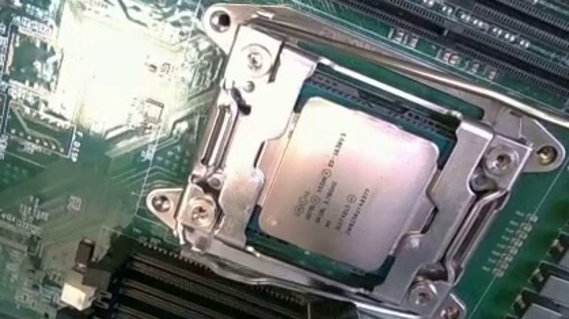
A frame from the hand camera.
Compute the depth of the cpu in camera coordinates. -> about 14.3 cm
Could you tell me the width of the cpu? -> about 3.9 cm
